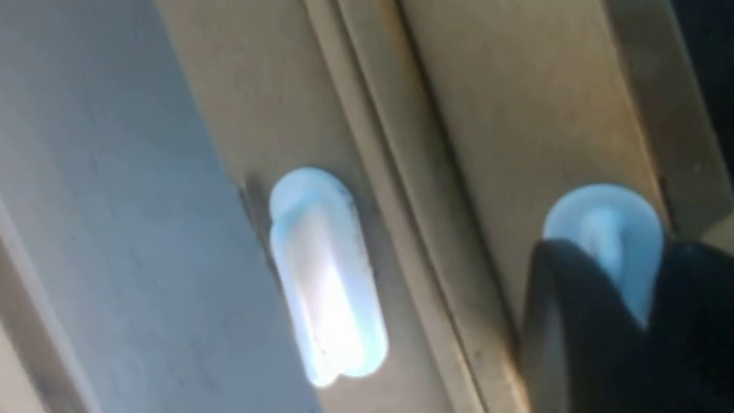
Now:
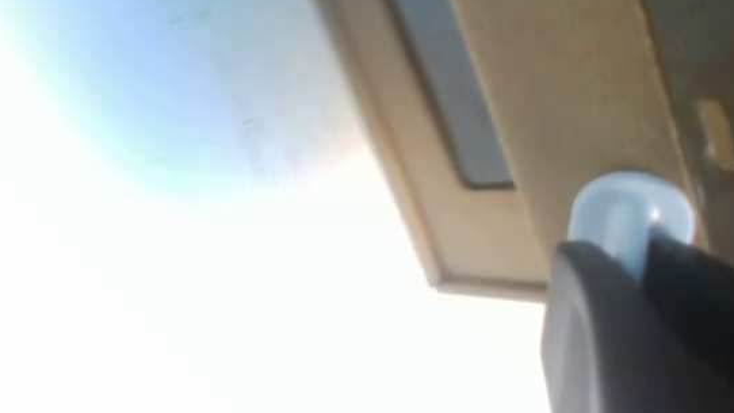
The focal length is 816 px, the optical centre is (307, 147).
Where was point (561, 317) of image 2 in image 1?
on the gripper
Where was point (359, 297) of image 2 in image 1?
out of view
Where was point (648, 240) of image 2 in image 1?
moved
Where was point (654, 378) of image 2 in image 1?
on the gripper
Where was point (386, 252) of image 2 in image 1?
out of view
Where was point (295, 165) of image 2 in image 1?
out of view
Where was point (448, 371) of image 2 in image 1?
out of view
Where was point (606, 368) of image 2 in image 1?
on the gripper
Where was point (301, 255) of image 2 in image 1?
out of view
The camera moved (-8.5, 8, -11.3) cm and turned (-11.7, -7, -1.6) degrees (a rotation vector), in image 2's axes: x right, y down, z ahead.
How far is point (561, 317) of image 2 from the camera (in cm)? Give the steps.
In image 1: it moves with the camera, so can't triangulate
Depth by eye ≈ 11.1 cm
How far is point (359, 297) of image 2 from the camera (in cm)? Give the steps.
In image 1: out of view, so can't triangulate
Depth by eye ≈ 33.6 cm
